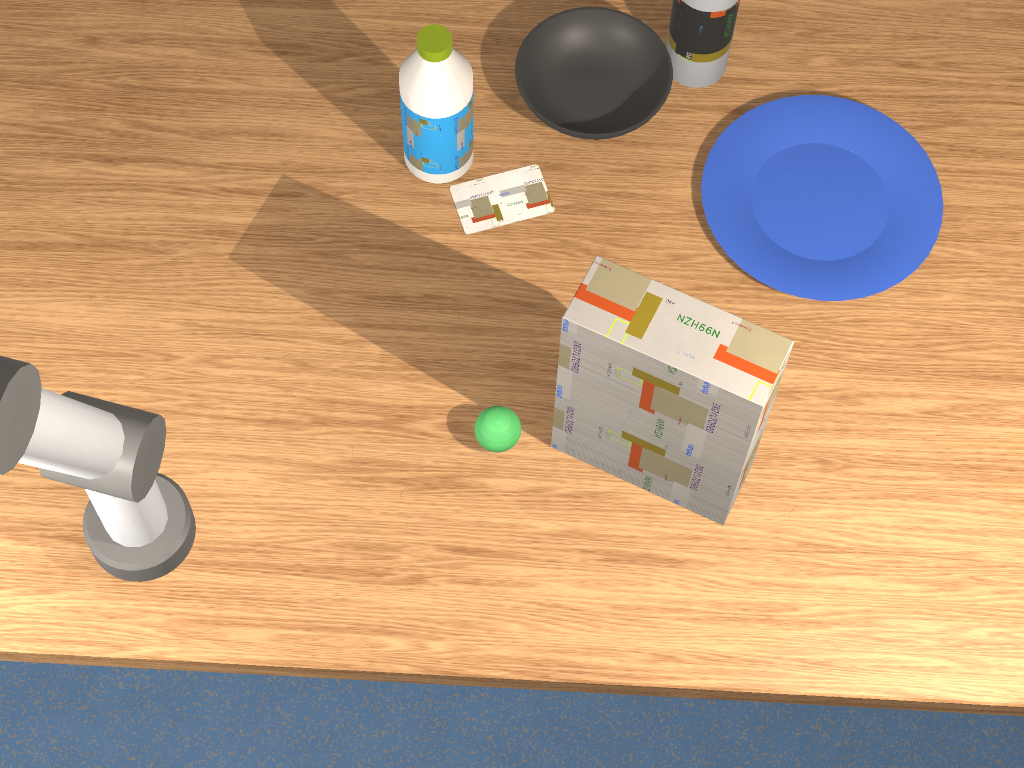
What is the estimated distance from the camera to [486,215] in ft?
5.354

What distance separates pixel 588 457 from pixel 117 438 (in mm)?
419

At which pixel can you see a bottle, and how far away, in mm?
(437,108), 1540 mm

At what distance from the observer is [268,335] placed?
1.575 m

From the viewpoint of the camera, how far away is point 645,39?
168.8cm

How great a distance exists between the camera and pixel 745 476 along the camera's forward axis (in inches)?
59.05

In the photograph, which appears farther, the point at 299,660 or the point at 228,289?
the point at 228,289

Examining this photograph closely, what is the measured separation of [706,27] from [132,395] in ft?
1.996

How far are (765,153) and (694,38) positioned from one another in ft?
0.413

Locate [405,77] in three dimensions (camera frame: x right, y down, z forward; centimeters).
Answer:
(-9.2, -26.4, 154.0)

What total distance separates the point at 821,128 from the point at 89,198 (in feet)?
2.233

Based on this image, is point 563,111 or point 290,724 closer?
point 563,111

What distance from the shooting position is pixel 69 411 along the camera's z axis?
1.182m

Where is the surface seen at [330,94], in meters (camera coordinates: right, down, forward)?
(-0.172, -0.274, 1.689)

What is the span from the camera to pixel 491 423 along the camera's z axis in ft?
4.916

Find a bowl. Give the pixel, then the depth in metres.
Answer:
[593,72], 1.700 metres

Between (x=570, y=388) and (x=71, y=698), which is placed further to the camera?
(x=71, y=698)

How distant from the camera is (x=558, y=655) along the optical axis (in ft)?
4.760

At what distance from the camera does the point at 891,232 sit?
5.328 feet
